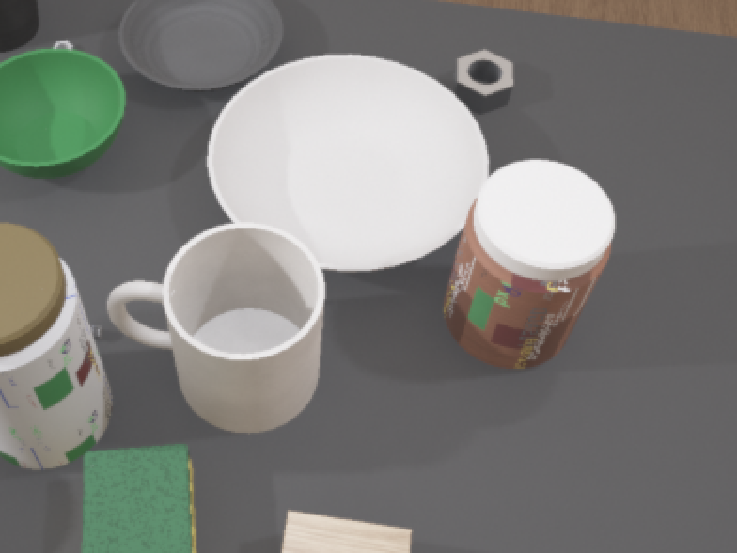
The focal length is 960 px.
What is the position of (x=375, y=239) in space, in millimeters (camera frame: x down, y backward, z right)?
(-24, -621, 4)

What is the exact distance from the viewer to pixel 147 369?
562 mm

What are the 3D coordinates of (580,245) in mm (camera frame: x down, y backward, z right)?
(-16, -499, 106)

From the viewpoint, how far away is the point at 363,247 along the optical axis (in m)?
0.62

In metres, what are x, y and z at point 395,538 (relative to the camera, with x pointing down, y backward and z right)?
(0.131, -0.482, 0.013)

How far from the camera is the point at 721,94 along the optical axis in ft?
2.36

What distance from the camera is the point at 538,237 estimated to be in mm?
500

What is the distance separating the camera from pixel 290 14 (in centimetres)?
73.8

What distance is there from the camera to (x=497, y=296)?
52.0 centimetres

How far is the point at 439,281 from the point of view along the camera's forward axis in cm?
61.2

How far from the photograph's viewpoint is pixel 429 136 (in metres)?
0.66

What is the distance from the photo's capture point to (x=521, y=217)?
0.51m
